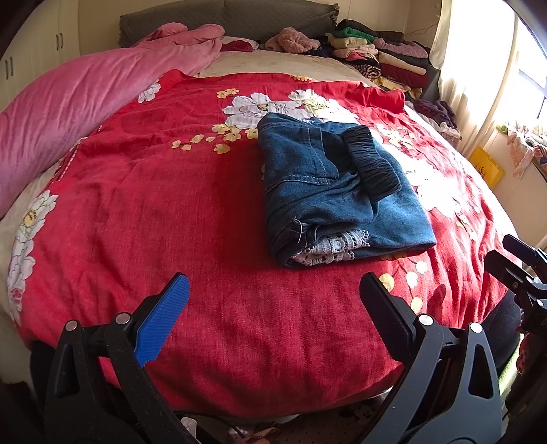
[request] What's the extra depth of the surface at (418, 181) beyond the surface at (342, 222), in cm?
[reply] 11.3 cm
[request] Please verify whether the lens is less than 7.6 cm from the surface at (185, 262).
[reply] no
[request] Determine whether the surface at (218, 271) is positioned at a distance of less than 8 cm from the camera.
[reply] no
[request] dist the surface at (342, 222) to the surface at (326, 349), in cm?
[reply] 10.3 cm
